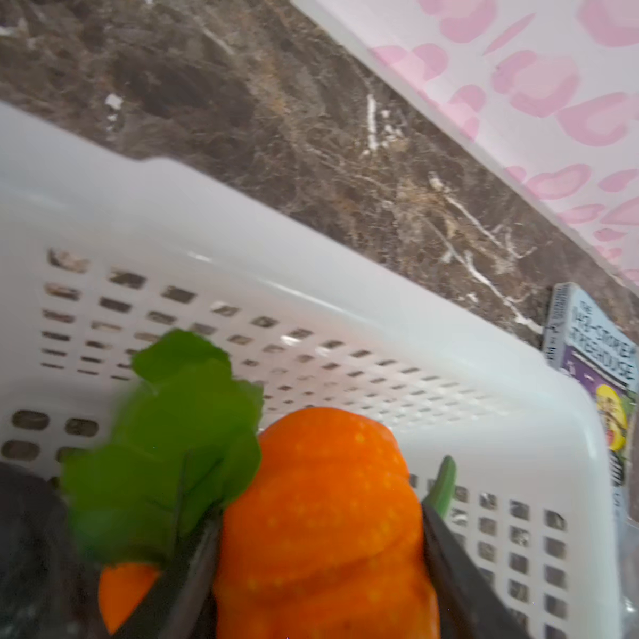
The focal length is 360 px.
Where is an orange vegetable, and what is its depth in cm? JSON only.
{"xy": [323, 571], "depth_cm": 7.3}
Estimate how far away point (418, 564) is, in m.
0.079
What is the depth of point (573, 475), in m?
0.149
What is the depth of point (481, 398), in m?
0.140
